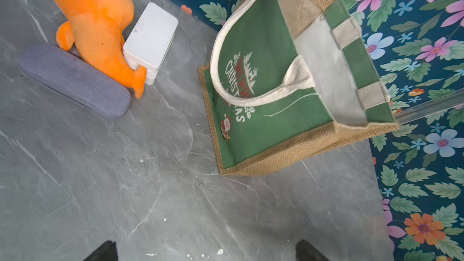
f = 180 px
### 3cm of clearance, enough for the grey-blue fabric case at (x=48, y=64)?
nope

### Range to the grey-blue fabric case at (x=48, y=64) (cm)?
I'd estimate 27.1cm.

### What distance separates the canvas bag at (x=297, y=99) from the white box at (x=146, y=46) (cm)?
My estimate is 27.8cm.

